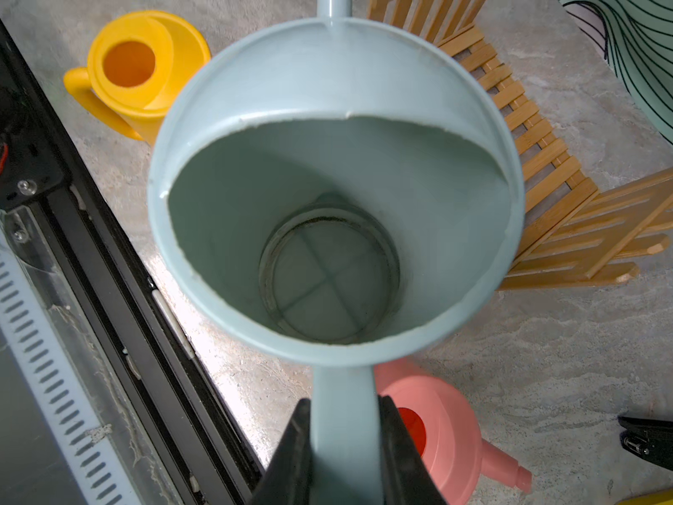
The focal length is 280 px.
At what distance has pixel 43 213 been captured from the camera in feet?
1.00

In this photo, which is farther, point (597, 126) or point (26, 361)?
point (597, 126)

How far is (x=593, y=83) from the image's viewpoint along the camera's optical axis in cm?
42.0

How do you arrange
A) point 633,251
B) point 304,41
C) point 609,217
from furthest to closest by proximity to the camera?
point 609,217 → point 633,251 → point 304,41

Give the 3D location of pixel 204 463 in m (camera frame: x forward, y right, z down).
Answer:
(0.302, -0.138, 0.207)

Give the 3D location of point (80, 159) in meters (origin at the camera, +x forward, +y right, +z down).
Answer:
(0.323, -0.289, -0.099)

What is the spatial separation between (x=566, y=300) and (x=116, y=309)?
541 mm

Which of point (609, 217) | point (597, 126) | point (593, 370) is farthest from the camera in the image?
point (597, 126)

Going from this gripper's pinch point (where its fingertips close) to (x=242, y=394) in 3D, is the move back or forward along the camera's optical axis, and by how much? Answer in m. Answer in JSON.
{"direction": "forward", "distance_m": 0.218}

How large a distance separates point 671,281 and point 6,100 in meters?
0.84

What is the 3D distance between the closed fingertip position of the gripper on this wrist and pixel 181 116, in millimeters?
96

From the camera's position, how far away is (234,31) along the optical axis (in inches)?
14.21

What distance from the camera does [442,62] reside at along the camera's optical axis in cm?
7.8

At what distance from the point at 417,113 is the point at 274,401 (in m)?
0.32

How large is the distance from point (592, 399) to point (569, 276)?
0.781ft

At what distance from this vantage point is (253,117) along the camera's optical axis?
6.5cm

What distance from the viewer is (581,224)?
0.32m

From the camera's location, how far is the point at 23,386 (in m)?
0.29

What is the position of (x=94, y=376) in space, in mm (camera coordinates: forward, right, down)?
(295, -248, 118)

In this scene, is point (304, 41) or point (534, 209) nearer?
point (304, 41)

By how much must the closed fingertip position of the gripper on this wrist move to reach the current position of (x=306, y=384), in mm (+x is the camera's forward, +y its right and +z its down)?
(225, -35, 89)

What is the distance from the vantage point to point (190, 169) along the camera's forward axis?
7.3 centimetres

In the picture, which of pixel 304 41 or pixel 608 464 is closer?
pixel 304 41

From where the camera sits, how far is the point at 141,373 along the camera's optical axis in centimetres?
30.4

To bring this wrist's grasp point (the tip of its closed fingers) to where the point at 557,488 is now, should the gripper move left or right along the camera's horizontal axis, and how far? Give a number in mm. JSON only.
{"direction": "right", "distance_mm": 261}

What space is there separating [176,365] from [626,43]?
0.75 meters

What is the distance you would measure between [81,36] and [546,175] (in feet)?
1.98
